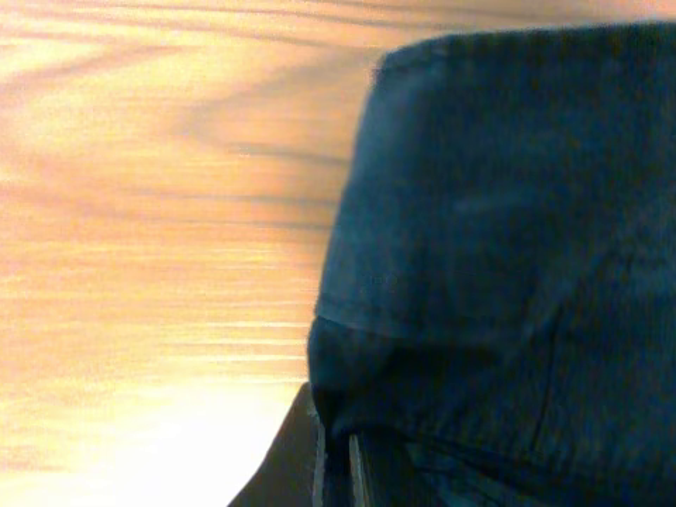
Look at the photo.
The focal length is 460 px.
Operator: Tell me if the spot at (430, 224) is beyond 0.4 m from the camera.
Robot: No
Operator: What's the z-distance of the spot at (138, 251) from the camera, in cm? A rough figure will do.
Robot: 21 cm
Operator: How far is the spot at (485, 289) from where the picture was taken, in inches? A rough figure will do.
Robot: 9 in
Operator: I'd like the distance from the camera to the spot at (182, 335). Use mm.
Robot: 203 mm
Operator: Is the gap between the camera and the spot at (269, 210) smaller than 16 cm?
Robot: No
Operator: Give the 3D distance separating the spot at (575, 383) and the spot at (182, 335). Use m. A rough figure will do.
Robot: 0.18 m
